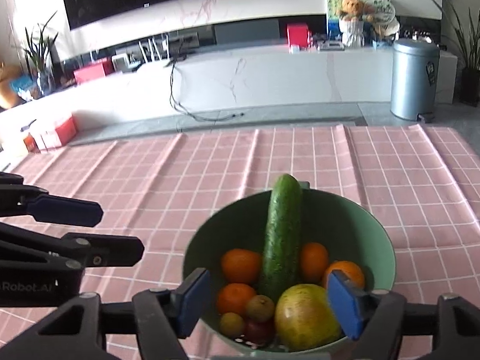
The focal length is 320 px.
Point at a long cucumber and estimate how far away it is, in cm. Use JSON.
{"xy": [283, 236], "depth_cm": 31.9}
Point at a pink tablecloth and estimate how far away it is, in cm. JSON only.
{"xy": [447, 210], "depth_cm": 41.8}
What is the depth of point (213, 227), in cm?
33.6
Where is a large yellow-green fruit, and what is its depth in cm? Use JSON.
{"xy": [305, 316], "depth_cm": 25.4}
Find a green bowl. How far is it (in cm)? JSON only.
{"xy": [378, 240], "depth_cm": 30.3}
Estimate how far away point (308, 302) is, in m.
0.26
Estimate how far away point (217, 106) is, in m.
1.80
